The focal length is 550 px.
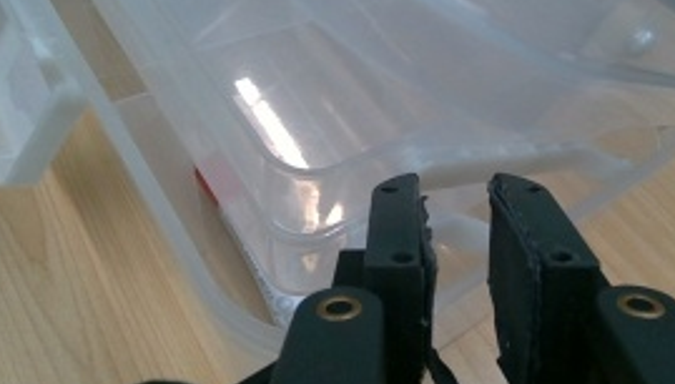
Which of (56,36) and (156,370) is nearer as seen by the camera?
(56,36)

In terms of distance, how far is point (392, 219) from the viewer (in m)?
0.092

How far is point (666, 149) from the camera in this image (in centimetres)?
31.2

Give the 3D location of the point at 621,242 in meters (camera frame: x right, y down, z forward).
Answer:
(0.154, 0.027, 0.278)

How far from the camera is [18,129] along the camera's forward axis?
19.7 centimetres

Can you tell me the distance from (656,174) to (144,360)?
0.952ft

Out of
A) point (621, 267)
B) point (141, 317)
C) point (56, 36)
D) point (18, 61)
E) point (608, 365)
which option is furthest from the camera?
point (621, 267)

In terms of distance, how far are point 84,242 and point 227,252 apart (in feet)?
0.196

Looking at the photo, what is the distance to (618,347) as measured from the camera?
61 mm

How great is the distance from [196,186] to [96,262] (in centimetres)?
5.4

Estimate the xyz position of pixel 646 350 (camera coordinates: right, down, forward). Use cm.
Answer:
(3.5, 1.8, 5.8)

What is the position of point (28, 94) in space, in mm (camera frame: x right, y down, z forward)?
(-102, -33, 196)

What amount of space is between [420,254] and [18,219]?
229 millimetres

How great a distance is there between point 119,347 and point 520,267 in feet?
0.626

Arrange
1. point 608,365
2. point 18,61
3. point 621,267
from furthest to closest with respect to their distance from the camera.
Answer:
point 621,267 > point 18,61 > point 608,365

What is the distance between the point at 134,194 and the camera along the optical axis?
267 millimetres

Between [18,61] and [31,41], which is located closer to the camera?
[31,41]

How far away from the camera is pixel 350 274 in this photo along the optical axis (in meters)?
0.088

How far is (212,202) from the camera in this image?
0.879 feet

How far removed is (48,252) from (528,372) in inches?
8.86

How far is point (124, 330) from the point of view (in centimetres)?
23.1

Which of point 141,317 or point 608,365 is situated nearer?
point 608,365

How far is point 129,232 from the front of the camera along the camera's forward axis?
0.256 meters
